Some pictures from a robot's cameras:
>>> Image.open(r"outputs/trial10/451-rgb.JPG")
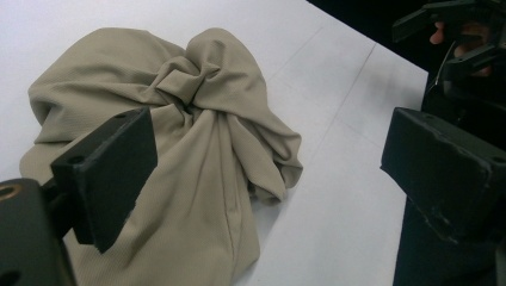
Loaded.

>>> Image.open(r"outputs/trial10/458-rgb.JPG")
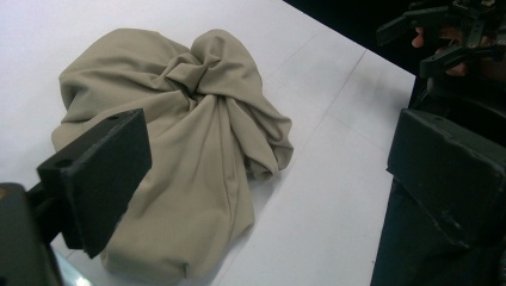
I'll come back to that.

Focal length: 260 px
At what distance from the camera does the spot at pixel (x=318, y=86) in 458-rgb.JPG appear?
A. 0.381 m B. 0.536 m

A

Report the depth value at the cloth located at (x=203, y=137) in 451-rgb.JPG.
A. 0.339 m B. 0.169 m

B

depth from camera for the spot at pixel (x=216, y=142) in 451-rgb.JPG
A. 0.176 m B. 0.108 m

A

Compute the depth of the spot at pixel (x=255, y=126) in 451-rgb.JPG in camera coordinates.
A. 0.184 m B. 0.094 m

A

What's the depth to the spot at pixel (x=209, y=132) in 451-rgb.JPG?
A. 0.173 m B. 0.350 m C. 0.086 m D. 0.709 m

A

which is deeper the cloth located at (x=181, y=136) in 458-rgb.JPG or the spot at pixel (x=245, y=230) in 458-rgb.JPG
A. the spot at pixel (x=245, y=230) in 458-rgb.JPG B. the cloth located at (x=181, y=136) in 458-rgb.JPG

A

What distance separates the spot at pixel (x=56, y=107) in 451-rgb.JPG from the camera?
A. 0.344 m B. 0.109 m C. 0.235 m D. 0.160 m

D

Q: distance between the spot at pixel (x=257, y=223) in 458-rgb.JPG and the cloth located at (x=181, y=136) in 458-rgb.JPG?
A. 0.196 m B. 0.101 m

B

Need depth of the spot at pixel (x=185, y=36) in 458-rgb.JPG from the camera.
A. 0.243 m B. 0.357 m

B

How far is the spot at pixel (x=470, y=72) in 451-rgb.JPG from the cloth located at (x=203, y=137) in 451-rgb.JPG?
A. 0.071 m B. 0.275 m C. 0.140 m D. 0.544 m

B

